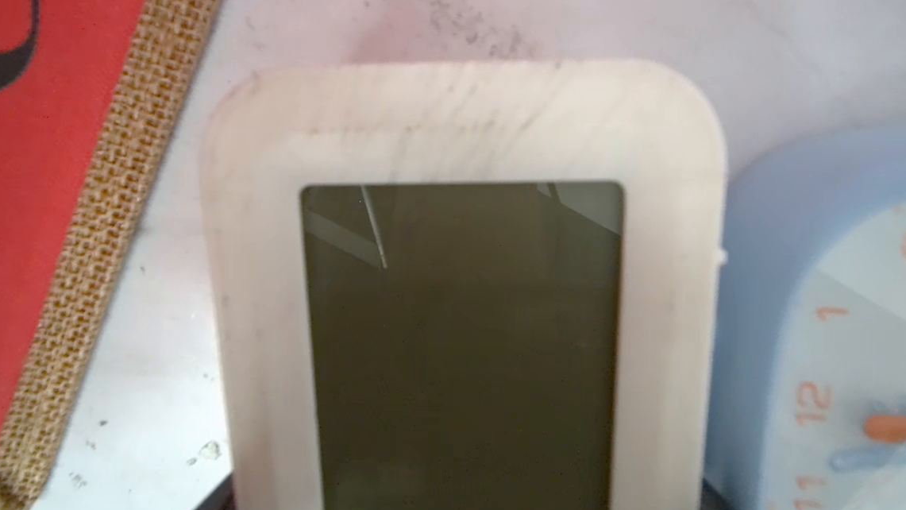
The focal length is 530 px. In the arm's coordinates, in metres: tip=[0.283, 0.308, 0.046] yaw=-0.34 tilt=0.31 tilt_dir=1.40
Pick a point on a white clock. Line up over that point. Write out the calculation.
White clock: at (464, 116)
Going straight down, the gripper lands at: (472, 404)
Gap right in the picture ≈ 0.000 m
Gap up in the picture ≈ 0.065 m
Picture right, in the arm's axes = (cos(yaw), sin(yaw)) = (cos(-0.34), sin(-0.34)) = (0.943, -0.333)
Picture up, in the arm's axes = (-sin(yaw), cos(yaw)) = (0.333, 0.943)
Move = gap right * picture right + gap up * picture up = 0.000 * (0.943, -0.333) + 0.065 * (0.333, 0.943) = (0.022, 0.061) m
Target = tip + move = (0.283, 0.308) + (0.022, 0.061) = (0.305, 0.369) m
Length of the move = sqrt(0.022^2 + 0.061^2) = 0.065 m
Already lined up (within 0.02 m)? 0.065 >= 0.02, so no
